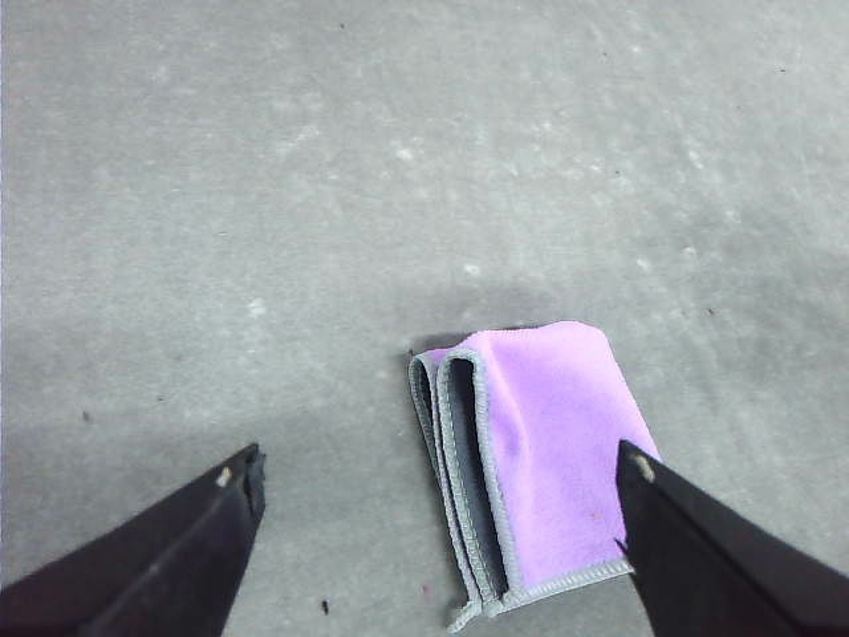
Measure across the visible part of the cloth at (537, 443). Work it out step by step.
Real span ≈ 13.0 cm
Edge pixels: (519, 329), (561, 591)
Span in pixels = √((561 - 519)² + (591 - 329)²) = 265 px
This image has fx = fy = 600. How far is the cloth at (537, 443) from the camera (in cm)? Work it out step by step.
Depth = focal length · real span / span in pixels = 600 · 13.0 / 265 = 29.4 cm
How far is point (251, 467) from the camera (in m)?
0.114
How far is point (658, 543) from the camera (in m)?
0.105
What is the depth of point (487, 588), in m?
0.271
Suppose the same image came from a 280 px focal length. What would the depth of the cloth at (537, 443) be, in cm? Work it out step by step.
Depth = focal length · real span / span in pixels = 280 · 13.0 / 265 = 13.7 cm
